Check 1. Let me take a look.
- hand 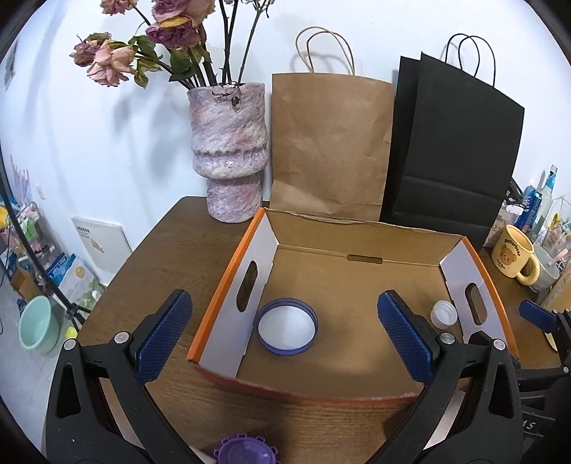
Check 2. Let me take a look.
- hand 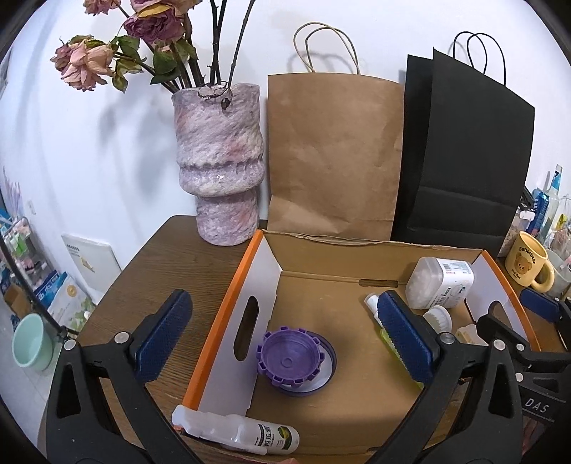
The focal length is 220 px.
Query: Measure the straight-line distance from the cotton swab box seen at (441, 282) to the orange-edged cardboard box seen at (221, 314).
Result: around 22.5 centimetres
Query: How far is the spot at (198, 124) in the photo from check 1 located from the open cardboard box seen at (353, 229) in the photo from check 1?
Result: around 26.7 centimetres
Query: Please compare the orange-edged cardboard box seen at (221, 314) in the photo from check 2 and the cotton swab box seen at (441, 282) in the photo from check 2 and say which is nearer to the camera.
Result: the orange-edged cardboard box
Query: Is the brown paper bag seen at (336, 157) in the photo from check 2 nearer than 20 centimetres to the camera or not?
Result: no
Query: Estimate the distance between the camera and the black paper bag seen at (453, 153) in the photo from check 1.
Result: around 25.2 centimetres
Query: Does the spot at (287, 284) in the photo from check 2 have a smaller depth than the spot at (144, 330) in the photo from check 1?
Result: no
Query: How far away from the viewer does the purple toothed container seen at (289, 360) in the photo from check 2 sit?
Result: around 14.8 centimetres
